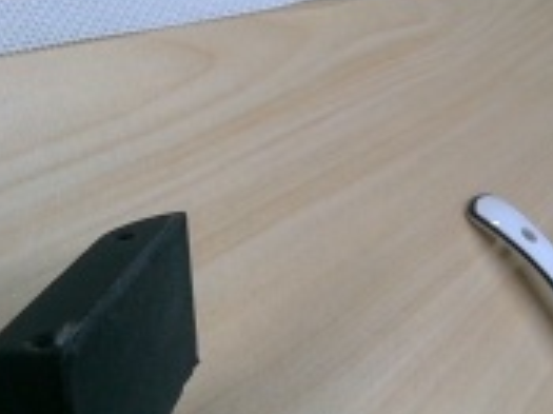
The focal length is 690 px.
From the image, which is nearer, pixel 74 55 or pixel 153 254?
pixel 153 254

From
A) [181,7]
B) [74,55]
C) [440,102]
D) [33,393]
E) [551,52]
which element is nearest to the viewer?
[33,393]

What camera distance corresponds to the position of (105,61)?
0.168 meters

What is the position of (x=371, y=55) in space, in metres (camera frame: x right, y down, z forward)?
(0.032, -0.051, 0.230)

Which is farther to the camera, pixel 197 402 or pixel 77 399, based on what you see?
pixel 197 402

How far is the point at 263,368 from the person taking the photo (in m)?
0.149

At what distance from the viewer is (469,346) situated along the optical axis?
0.187 metres

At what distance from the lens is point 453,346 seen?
18.3cm

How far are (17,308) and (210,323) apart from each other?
38mm

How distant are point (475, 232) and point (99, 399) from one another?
16.4 cm

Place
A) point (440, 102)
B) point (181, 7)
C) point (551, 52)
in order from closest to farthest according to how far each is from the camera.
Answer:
point (181, 7) → point (440, 102) → point (551, 52)

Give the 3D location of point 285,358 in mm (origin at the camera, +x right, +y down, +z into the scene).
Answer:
(3, 34, 153)

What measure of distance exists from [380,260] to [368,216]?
14 millimetres

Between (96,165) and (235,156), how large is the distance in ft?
0.118

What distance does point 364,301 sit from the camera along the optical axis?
0.174 meters

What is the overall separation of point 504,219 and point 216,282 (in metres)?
0.104

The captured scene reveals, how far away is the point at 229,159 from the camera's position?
0.173 m

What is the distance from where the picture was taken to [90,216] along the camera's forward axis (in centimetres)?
14.6

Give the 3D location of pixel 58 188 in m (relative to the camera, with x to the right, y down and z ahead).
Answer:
(-0.043, -0.004, 0.145)

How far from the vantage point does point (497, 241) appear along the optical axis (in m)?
0.217

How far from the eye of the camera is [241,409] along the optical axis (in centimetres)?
14.2

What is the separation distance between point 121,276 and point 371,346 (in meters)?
0.103
